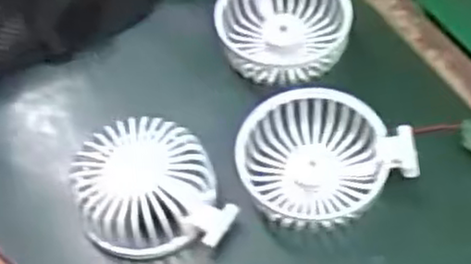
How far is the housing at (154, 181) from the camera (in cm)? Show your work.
Edge pixels: (78, 208), (239, 209)
Real span ≈ 9.8 cm
Span in the image = sqrt((239 - 78)^2 + (209 - 208)^2) = 161 px
Focal length ≈ 710 px
Depth = focal length * real span / span in the image = 710 * 9.8 / 161 = 43.2 cm
